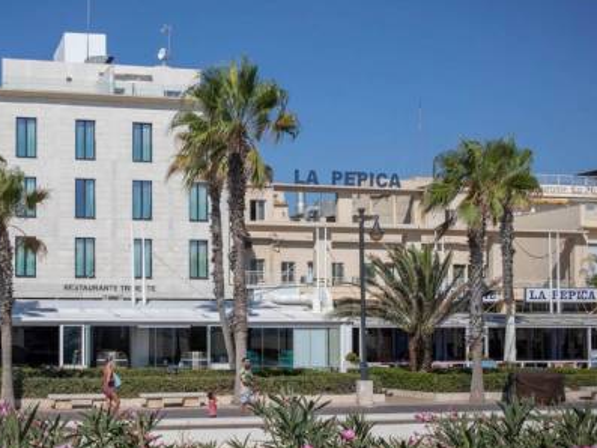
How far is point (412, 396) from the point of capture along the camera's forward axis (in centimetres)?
3774

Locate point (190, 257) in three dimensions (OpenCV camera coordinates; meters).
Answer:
(-5.11, 1.60, 49.00)

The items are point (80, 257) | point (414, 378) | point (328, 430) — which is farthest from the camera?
point (80, 257)

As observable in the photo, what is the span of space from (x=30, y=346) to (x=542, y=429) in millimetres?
34082

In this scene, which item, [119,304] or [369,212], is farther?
[369,212]

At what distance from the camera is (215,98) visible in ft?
107

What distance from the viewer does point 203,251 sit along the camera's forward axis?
49331mm

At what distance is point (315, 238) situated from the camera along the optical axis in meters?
53.5

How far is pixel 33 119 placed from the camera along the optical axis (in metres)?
46.5

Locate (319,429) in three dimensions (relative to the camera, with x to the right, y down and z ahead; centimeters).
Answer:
(20, 201, 1038)

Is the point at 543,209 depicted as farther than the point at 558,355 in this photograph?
Yes

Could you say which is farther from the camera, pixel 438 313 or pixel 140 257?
pixel 140 257

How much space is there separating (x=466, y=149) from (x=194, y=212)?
653 inches

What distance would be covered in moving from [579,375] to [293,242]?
20510 mm

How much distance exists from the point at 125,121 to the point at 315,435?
39.8 meters

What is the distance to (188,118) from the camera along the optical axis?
33.8 metres

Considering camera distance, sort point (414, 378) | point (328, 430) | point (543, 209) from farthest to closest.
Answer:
point (543, 209), point (414, 378), point (328, 430)

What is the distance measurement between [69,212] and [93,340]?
7.40 m

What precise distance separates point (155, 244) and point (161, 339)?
676 centimetres

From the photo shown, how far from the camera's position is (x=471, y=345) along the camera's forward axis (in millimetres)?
37022

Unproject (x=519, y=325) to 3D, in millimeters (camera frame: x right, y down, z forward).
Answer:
(9721, 4464, 47330)

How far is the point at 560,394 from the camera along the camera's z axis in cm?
3165

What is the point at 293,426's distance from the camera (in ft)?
33.2
